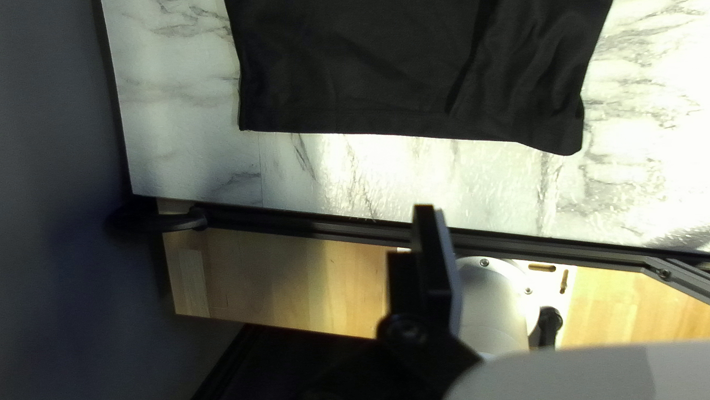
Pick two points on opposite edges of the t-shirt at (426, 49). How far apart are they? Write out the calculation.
Actual size ≈ 32.8 cm
Opposite edges: (236, 49), (592, 49)
Size in pixels = 592 - 236 = 356 px
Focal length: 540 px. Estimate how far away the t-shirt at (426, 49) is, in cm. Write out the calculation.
Distance = focal length * actual size / size in pixels = 540 * 32.8 / 356 = 49.8 cm
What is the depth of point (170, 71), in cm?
55.6
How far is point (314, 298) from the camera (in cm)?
65.3
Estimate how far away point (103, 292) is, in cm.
61.4
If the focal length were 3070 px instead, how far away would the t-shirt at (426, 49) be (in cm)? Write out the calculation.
Distance = focal length * actual size / size in pixels = 3070 * 32.8 / 356 = 282.9 cm
